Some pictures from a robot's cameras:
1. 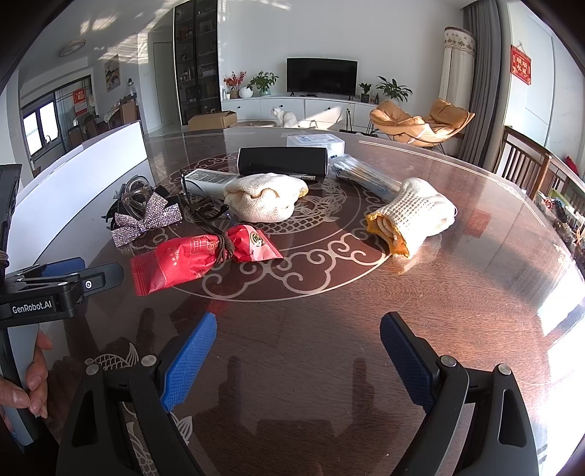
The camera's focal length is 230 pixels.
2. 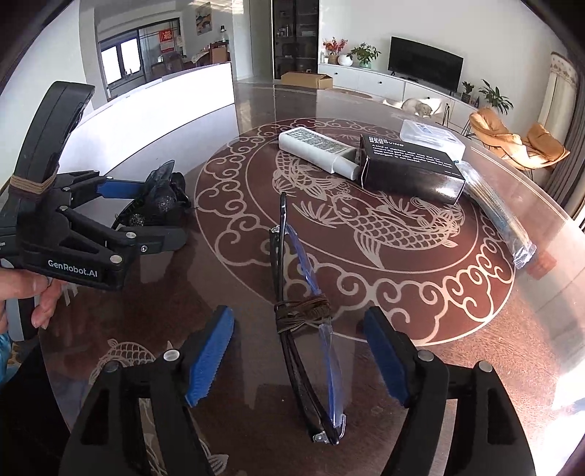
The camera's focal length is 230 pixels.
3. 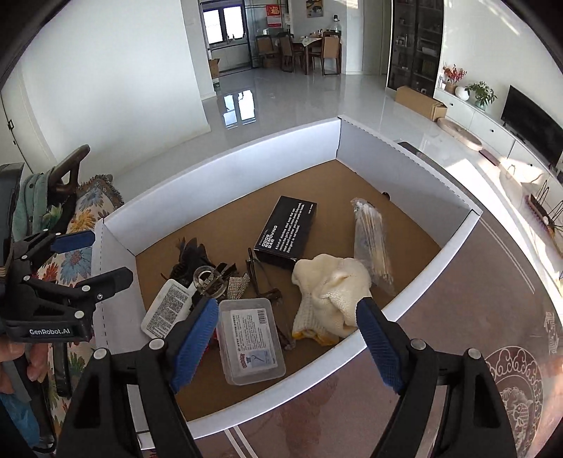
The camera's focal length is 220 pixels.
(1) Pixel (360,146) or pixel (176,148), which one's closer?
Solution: Pixel (360,146)
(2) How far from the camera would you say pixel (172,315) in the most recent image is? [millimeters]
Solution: Around 229 mm
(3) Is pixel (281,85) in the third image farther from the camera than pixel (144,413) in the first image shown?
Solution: Yes
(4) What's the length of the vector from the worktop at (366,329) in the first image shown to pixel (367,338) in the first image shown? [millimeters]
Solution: Around 7 mm
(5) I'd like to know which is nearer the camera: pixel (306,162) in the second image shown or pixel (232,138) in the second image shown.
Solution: Pixel (306,162) in the second image shown
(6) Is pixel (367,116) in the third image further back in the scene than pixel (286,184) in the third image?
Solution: Yes
